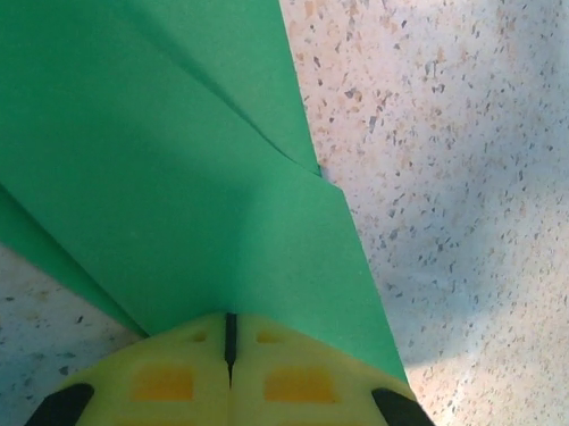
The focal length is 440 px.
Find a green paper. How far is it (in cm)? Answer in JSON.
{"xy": [184, 214], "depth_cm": 8.2}
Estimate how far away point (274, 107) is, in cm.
9.1
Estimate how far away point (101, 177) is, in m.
0.07
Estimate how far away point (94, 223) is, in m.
0.07
